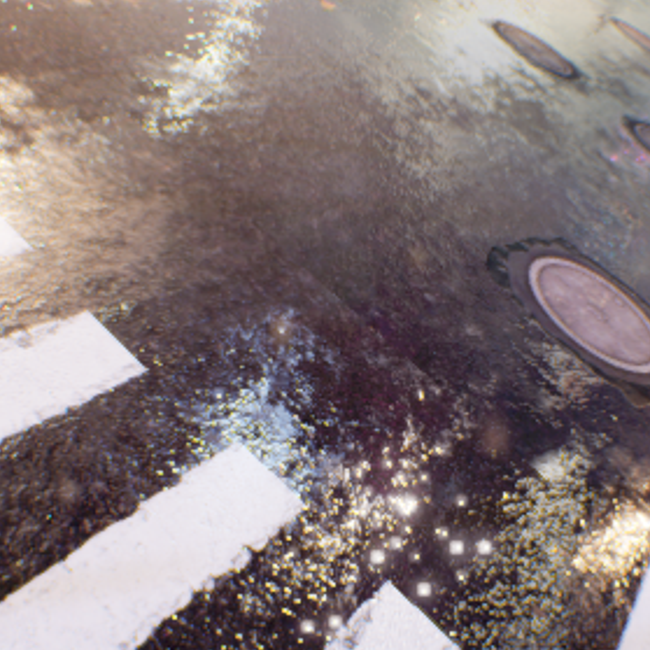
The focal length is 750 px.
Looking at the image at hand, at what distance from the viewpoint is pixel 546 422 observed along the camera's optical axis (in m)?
3.61

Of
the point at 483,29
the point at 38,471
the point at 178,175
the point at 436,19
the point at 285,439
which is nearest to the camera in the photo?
the point at 38,471

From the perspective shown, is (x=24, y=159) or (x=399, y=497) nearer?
(x=399, y=497)

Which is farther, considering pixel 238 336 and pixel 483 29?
pixel 483 29

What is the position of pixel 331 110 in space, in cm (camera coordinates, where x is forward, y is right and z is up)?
(521, 7, 144)

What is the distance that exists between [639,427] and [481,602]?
1827mm

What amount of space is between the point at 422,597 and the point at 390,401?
931mm

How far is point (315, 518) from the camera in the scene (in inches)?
102

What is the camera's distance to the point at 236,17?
566cm

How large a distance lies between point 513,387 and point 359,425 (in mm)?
1064

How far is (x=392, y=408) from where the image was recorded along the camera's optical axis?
10.5 ft

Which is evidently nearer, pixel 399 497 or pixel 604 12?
pixel 399 497

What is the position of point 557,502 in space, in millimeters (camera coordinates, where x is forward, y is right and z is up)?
(3208, 1043, -795)

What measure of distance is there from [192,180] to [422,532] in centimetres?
211

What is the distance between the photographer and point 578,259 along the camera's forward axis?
5239 mm

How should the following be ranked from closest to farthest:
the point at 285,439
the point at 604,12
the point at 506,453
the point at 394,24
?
the point at 285,439 < the point at 506,453 < the point at 394,24 < the point at 604,12

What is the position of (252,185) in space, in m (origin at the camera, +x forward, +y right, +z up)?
(4.05, -0.37, 0.73)

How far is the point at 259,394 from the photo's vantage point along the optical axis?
2.92 m

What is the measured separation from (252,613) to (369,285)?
1.98 m

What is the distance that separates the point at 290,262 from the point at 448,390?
988 mm

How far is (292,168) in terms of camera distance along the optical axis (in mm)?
4367

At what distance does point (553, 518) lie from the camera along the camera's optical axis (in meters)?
3.12

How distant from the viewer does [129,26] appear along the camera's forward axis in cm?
477
